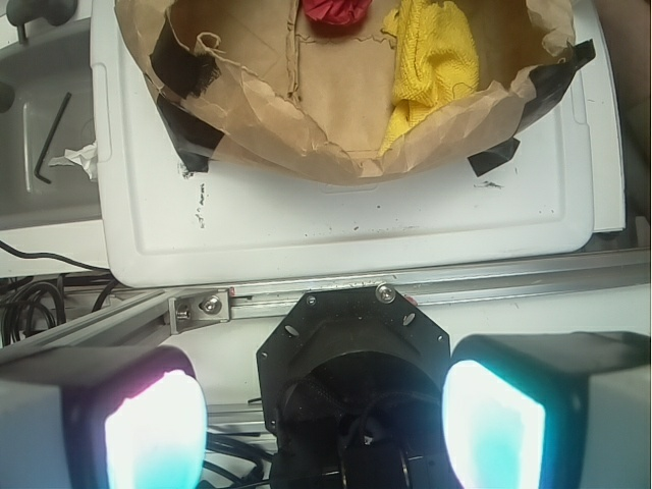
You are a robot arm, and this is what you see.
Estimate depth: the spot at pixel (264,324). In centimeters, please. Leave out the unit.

31.8

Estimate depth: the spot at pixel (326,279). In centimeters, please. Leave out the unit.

30.3

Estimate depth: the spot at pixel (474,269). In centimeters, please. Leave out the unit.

29.9

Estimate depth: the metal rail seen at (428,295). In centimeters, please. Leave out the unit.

30.0

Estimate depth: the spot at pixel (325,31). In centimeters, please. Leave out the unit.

27.9

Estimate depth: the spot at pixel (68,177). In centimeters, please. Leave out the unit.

34.2

